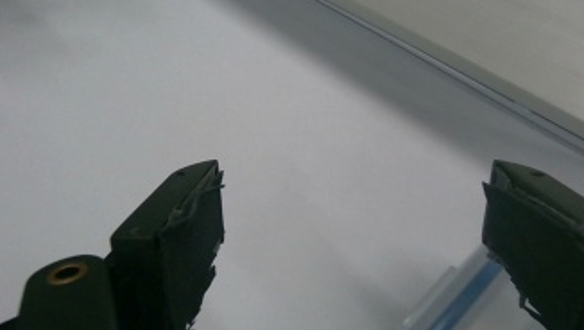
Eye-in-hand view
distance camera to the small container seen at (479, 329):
0.14 meters
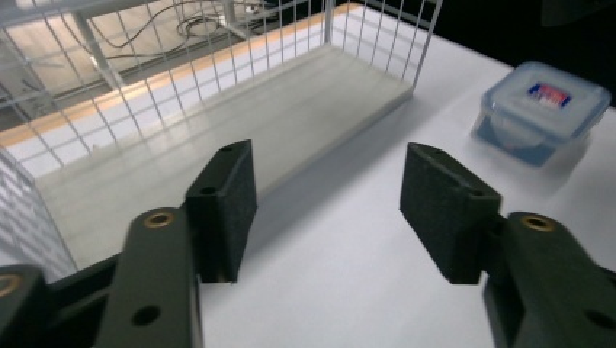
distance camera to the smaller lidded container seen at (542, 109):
0.32 meters
